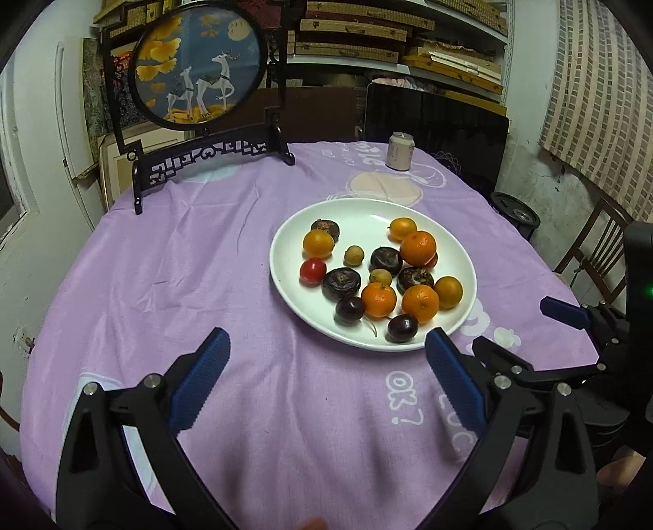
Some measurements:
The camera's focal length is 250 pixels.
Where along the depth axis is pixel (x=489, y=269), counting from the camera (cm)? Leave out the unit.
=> 32.6
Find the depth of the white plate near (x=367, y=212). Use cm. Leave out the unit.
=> 38.4
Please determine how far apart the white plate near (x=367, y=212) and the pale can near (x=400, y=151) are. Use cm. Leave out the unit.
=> 27.5
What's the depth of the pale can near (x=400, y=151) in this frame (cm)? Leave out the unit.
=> 54.8
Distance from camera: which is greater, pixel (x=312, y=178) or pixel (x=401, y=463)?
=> pixel (x=312, y=178)
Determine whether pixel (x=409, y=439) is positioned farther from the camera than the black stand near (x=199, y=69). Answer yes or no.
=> no
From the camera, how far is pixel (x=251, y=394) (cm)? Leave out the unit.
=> 19.2
